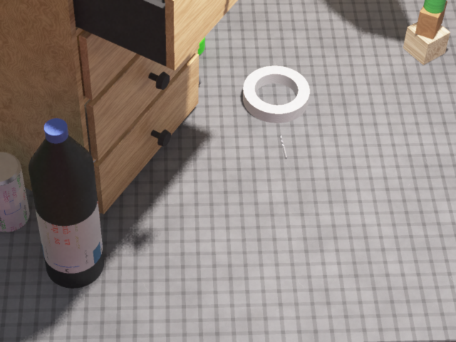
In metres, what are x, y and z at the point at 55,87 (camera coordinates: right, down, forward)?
(-0.239, -0.116, 1.473)

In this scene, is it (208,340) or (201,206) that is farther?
(201,206)

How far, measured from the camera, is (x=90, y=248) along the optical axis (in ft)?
5.054

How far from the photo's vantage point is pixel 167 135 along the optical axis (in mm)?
1693

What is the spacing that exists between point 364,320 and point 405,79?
1.697ft

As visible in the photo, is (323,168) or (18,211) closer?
(18,211)

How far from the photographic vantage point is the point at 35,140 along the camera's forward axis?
159.9 centimetres

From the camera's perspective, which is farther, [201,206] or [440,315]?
[201,206]

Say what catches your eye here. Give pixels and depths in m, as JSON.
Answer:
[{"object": "cube", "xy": [425, 45], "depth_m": 1.890}]

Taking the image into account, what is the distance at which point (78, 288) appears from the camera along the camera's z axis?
1.596 metres

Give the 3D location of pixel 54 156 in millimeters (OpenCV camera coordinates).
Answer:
(-228, -19, 1398)

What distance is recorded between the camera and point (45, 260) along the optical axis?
1575 mm

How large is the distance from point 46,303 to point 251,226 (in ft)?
1.113

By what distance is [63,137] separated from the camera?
138.5 centimetres

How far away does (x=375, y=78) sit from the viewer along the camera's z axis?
1898 mm

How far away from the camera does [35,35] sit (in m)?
1.413

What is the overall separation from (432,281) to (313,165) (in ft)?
0.931

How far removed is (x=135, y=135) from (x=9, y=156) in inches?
7.63
